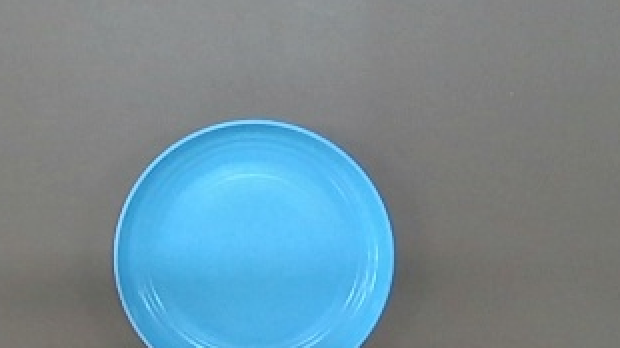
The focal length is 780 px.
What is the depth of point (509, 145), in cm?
55.8
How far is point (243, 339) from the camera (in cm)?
57.2
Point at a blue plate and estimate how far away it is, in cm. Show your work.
Location: (253, 245)
Endpoints: (115, 257), (393, 257)
Span in the image = 393 - 115 = 278 px
Real span ≈ 19.7 cm
Distance from the camera = focal length * real span / span in the image = 780 * 19.7 / 278 = 55.3 cm
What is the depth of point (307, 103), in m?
0.557
